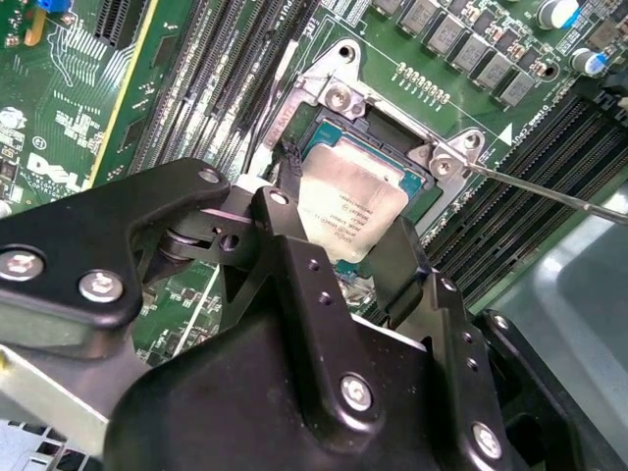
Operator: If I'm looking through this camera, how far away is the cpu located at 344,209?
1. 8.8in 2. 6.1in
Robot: 2. 6.1in
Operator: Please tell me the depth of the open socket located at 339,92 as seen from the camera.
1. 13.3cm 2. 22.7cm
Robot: 1. 13.3cm
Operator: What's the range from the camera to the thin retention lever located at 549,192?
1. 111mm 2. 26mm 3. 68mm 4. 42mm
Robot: 1. 111mm
